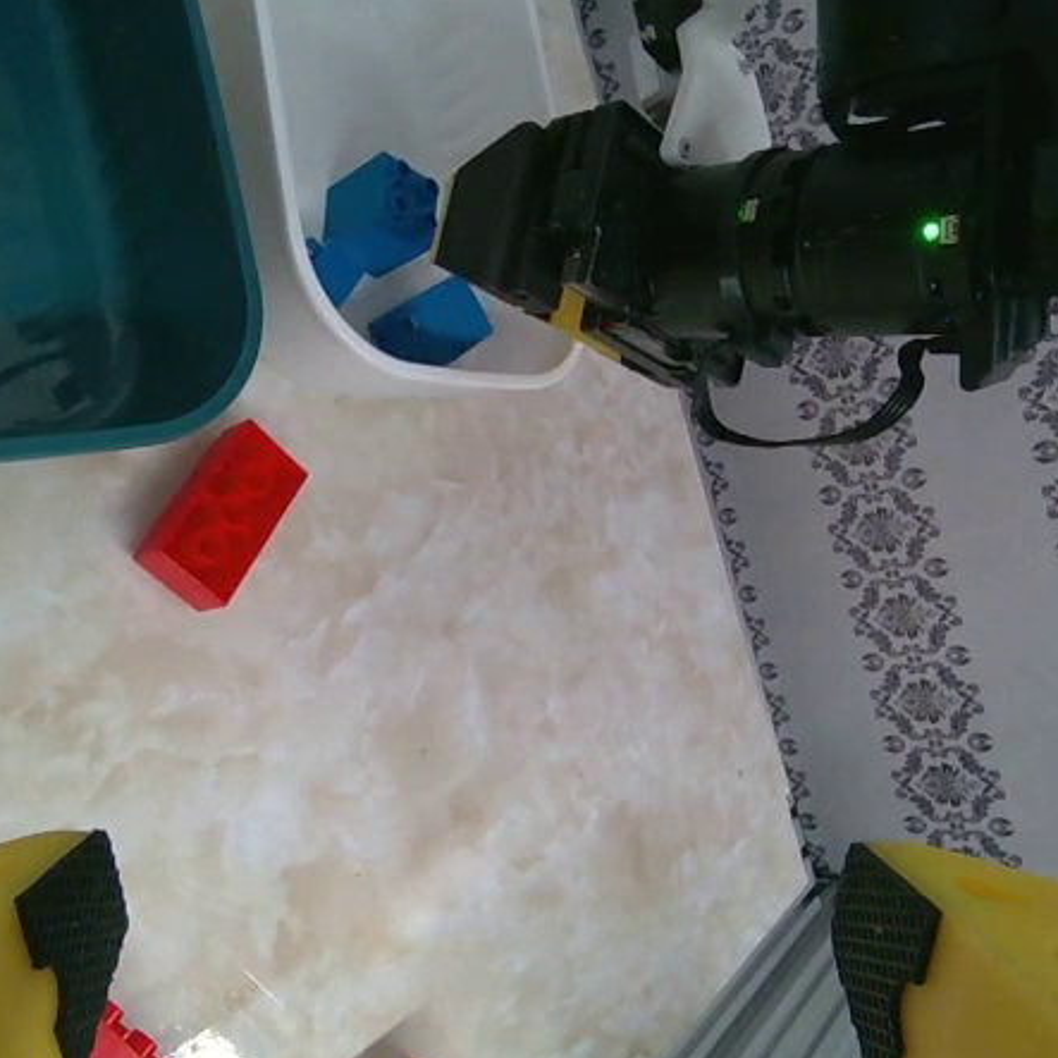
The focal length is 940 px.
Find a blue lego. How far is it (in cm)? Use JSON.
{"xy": [383, 220], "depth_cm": 38.3}
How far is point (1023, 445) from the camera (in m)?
0.553
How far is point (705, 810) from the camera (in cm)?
54.8
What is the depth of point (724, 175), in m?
0.283
